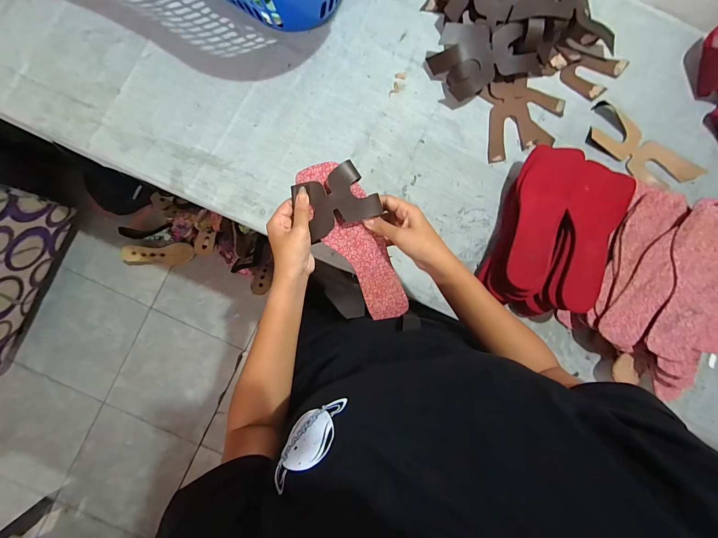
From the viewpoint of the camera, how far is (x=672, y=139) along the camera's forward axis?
0.613 meters

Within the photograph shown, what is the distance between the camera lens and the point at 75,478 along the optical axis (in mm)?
1231

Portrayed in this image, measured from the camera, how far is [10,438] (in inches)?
47.21

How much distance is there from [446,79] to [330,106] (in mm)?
207

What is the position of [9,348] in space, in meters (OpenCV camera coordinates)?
(-1.282, 0.294, 1.196)

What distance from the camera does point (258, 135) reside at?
564 millimetres

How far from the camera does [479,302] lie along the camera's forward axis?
0.391 metres

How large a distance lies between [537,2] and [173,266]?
133.7cm

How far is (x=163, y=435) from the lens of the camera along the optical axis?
125.6 centimetres

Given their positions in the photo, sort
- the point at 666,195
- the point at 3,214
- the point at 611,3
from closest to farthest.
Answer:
1. the point at 666,195
2. the point at 611,3
3. the point at 3,214

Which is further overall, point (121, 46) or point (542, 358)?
point (121, 46)

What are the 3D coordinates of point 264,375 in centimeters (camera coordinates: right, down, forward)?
(-10.9, 12.3, 37.6)

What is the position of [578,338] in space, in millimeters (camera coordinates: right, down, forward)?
(385, 122, 571)

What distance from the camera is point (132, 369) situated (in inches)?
49.68

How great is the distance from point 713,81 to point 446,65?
1.591 ft

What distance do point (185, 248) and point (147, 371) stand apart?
19.68 inches

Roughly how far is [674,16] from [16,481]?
230.7cm

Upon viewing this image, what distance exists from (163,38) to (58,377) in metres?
1.310

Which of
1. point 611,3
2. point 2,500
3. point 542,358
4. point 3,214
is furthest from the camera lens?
point 2,500

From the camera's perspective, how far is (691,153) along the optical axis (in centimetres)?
60.1

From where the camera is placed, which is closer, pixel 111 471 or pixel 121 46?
pixel 121 46

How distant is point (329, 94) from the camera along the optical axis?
0.570 meters

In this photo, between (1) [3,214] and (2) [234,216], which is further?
(1) [3,214]
